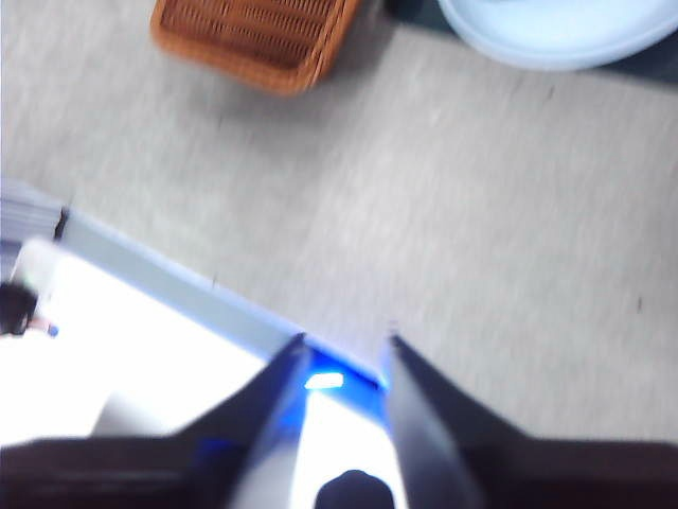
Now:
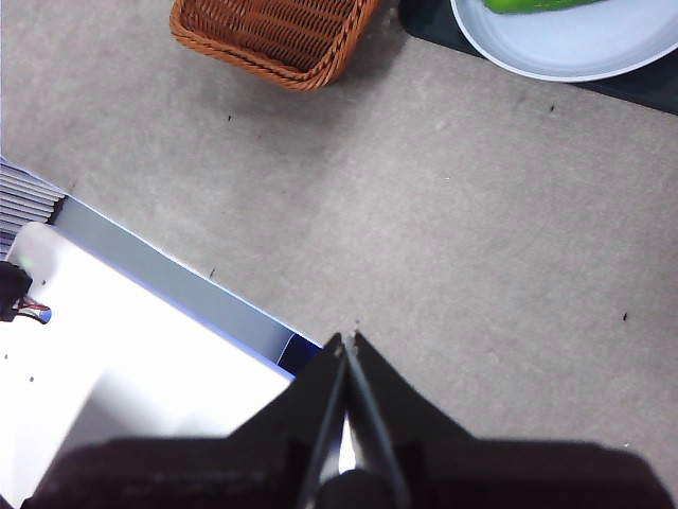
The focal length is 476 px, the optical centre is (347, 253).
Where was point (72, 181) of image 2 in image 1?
[70, 193]
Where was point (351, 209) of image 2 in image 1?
[350, 208]
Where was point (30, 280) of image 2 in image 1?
[34, 299]
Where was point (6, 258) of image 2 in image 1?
[12, 275]
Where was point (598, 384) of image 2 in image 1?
[614, 375]
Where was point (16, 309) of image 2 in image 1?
[25, 323]
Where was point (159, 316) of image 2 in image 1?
[165, 328]
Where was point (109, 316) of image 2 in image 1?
[115, 330]
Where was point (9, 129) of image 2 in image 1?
[2, 147]
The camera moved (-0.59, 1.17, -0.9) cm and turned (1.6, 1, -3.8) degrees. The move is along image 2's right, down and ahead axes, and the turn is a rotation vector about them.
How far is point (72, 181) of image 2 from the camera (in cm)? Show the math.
Same point in image 1: (70, 193)
Lens distortion: small
With the camera's turn undone = (70, 193) rotated by (-1.6, -1, 3.8) degrees = (64, 187)
Shift in x = 64 - 72 = -8 px, too small to triangulate
Depth by eye ≈ 54.4 cm
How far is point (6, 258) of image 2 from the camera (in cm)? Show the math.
Same point in image 1: (12, 275)
Lens distortion: small
With the camera's turn undone = (12, 275) rotated by (-1.6, -1, 3.8) degrees = (-2, 266)
Shift in x = -2 - 6 = -8 px, too small to triangulate
Depth by eye ≈ 55.7 cm
